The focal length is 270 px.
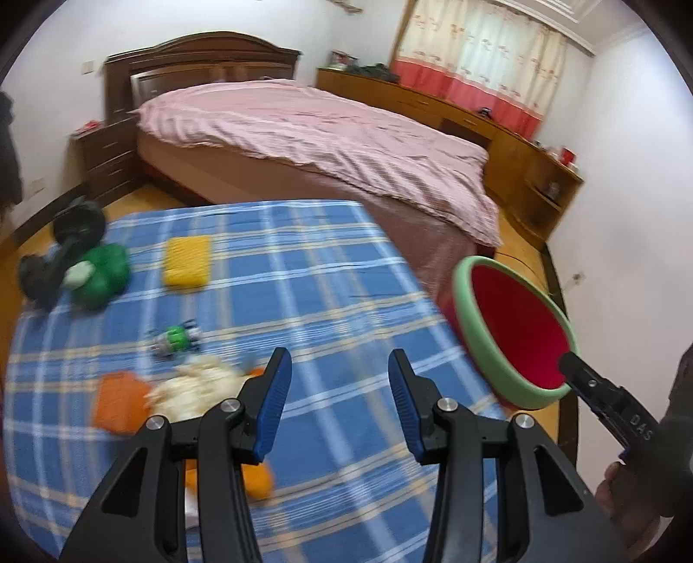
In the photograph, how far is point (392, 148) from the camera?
0.991 m

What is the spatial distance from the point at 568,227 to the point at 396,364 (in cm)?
228.8

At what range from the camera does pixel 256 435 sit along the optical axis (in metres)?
0.066

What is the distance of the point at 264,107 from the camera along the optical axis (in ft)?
4.161

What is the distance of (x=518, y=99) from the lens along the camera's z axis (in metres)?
1.946

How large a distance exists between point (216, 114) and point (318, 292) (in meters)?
1.260

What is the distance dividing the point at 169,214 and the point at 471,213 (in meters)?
0.738

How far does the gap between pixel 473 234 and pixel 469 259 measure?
41.3 centimetres

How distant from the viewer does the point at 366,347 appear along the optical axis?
25.5 centimetres

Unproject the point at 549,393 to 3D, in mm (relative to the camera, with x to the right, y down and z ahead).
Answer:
(240, 124, 221)

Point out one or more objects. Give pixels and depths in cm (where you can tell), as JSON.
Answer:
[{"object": "green crumpled wrapper", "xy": [102, 277]}, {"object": "crumpled cream wad", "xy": [199, 388], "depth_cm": 13.4}, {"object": "yellow sponge", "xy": [187, 260], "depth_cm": 26.1}, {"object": "blue plaid cloth", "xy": [328, 277], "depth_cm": 31.1}, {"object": "pink cover", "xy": [321, 130]}]

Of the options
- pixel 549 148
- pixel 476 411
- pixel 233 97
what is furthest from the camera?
pixel 549 148

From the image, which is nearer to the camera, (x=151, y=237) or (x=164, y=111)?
(x=151, y=237)

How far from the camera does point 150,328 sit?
211 mm

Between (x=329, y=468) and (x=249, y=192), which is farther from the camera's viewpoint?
(x=249, y=192)

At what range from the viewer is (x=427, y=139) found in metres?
1.335

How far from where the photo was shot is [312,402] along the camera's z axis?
0.205 metres

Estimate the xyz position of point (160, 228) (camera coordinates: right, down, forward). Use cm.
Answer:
(-25.9, -8.2, 30.7)
